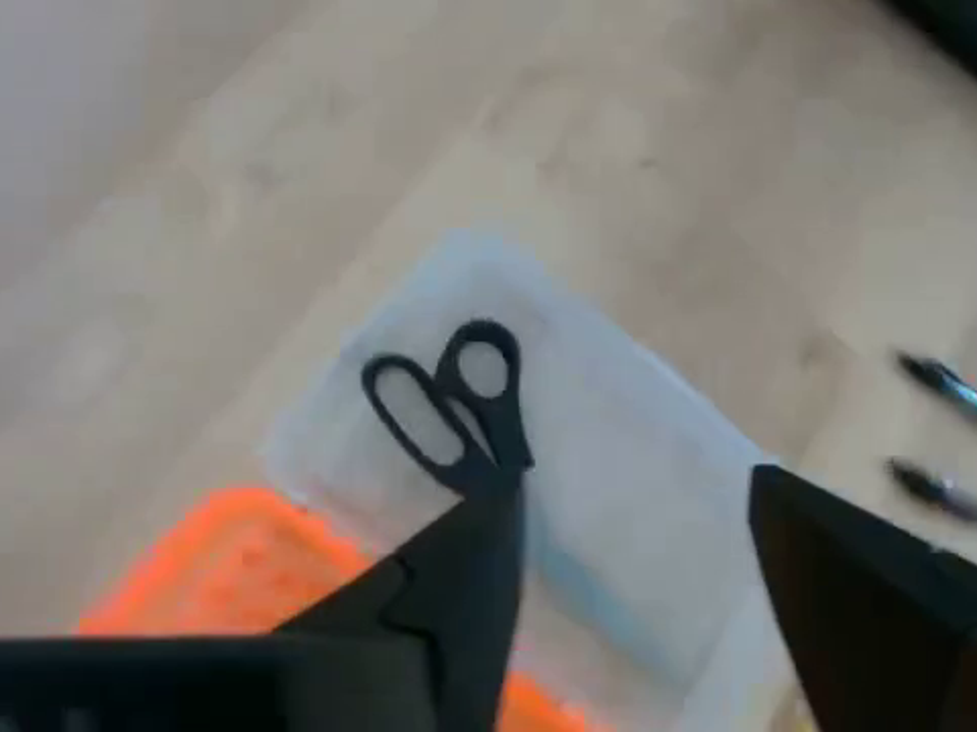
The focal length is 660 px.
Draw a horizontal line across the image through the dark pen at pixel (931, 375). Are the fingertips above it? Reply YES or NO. NO
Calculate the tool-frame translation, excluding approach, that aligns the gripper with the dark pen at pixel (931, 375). 185 mm to the right / 69 mm down
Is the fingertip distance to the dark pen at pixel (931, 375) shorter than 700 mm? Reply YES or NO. YES
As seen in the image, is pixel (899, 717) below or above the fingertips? below
